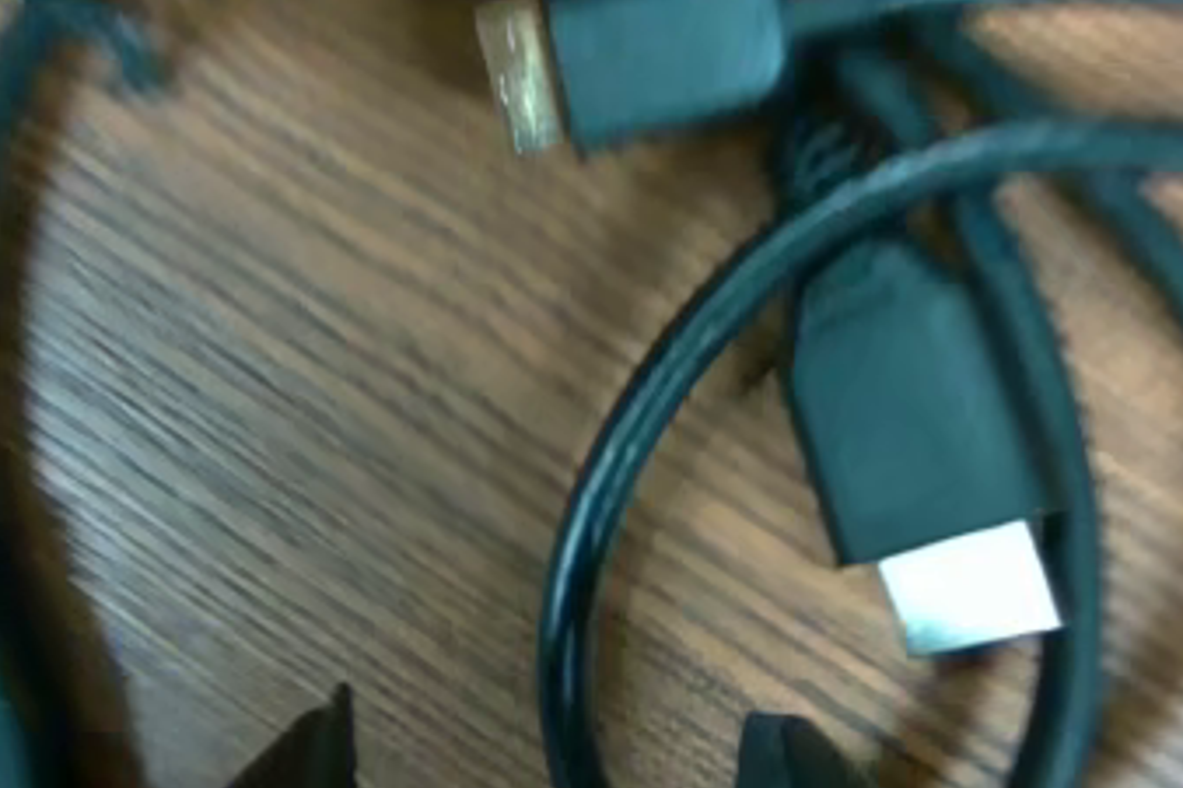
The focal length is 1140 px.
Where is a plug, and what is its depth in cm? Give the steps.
Position in the image: (925, 471)
Opposite edges: (851, 248), (982, 644)
Size in pixels = sqrt((982 - 851)^2 + (644 - 248)^2) = 417 px
Real size: about 3.9 cm
Depth = focal length * real size / size in pixels = 1140 * 3.9 / 417 = 10.7 cm
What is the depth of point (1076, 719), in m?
0.107
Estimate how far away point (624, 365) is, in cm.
11.7
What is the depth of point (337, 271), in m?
0.121
